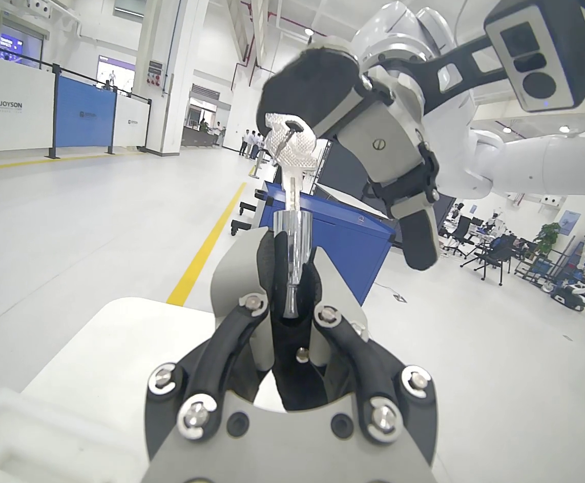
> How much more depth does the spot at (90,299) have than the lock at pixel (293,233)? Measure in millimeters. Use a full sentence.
Taking the lock at pixel (293,233) as the reference, the spot at (90,299) is farther away by 1114 millimetres.
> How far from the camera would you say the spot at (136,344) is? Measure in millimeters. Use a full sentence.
The spot at (136,344) lies at roughly 407 millimetres from the camera.
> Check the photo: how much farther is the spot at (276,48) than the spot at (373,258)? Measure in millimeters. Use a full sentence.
The spot at (276,48) is more remote from the camera than the spot at (373,258) by 5978 millimetres.
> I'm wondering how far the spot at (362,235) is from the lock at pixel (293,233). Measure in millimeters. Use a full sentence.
The lock at pixel (293,233) and the spot at (362,235) sit about 1052 millimetres from each other.
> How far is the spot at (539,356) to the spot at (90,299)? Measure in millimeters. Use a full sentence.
Between the spot at (539,356) and the spot at (90,299), the distance is 3777 millimetres.
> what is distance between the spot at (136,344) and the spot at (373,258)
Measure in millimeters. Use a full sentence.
A string stretched from the spot at (136,344) to the spot at (373,258) would measure 1013 millimetres.
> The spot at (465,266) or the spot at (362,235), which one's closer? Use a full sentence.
Checking the spot at (362,235) against the spot at (465,266), the one with less depth is the spot at (362,235).
